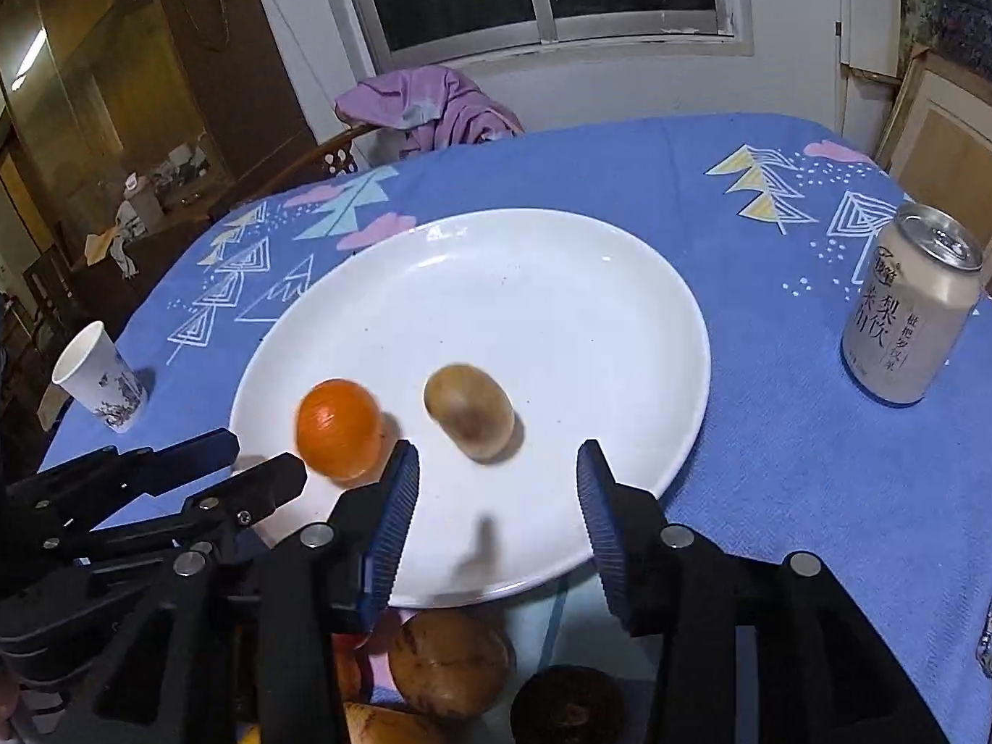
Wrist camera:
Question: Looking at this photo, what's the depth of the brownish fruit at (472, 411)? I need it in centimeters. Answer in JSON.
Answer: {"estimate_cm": 17.9}

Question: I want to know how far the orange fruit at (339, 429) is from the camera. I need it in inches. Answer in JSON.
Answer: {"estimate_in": 7.2}

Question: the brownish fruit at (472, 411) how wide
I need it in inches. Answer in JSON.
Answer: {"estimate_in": 1.2}

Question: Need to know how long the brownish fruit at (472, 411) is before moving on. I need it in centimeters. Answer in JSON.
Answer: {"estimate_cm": 4.6}

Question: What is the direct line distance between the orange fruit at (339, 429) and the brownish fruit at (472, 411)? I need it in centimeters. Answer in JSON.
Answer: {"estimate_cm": 5.9}

